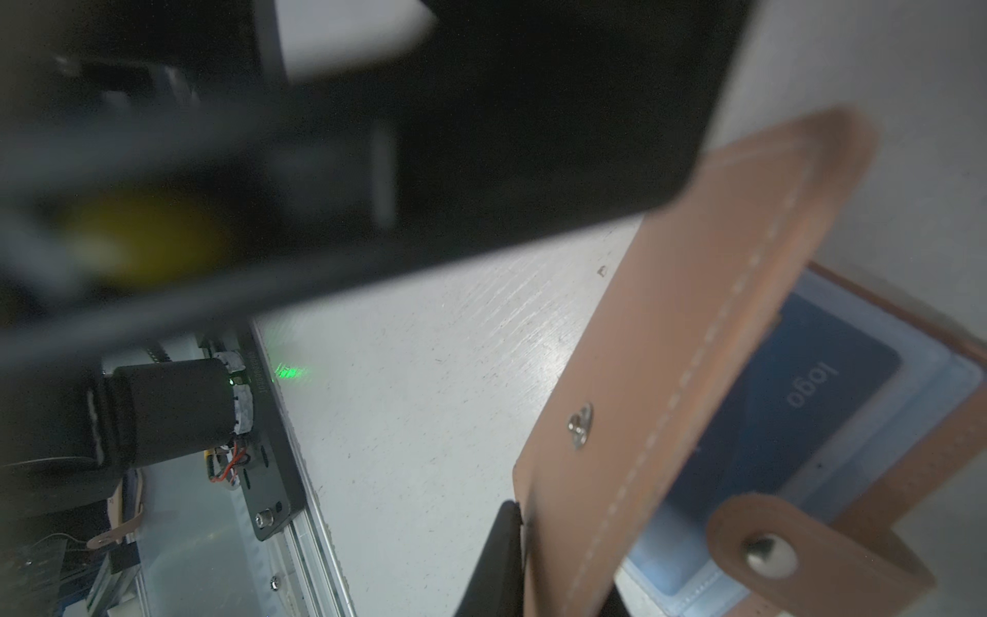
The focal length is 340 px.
Operator: What distance lies between the blue card @ column 790, row 428 and the tips of the gripper, in meters? Reply in plain English.
Robot: The blue card @ column 790, row 428 is 0.079 m away.
